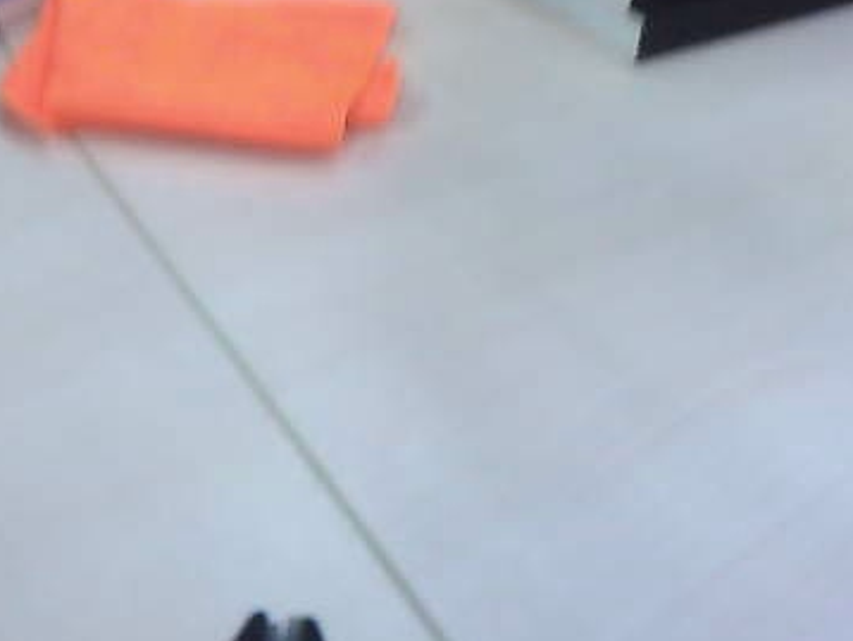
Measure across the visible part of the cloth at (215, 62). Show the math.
True size ≈ 19.6 cm
Edges: (20, 50), (396, 74)
Apparent size = √((396 − 20)² + (74 − 50)²) = 377 px
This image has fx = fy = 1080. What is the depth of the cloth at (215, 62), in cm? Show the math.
Depth = focal length × true size / apparent size = 1080 × 19.6 / 377 = 56.1 cm
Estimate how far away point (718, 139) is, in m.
0.59
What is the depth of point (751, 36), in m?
0.70
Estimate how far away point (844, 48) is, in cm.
69.8
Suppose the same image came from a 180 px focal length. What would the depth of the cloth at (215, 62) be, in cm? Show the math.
Depth = focal length × true size / apparent size = 180 × 19.6 / 377 = 9.4 cm
